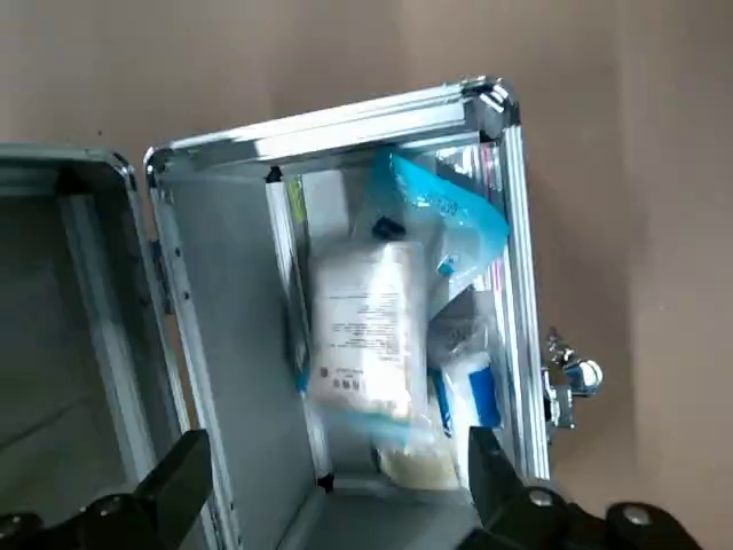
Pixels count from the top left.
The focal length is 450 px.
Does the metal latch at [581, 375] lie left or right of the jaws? right
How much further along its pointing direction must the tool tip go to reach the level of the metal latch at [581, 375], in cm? approximately 2.8cm
